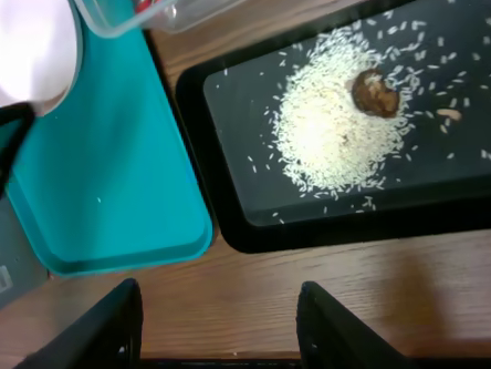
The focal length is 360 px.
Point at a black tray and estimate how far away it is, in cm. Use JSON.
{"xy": [462, 195], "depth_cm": 30.0}
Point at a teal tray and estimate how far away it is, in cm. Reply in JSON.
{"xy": [104, 193], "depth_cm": 45.4}
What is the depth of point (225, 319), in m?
0.45
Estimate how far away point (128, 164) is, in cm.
42.6
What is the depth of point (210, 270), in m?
0.43
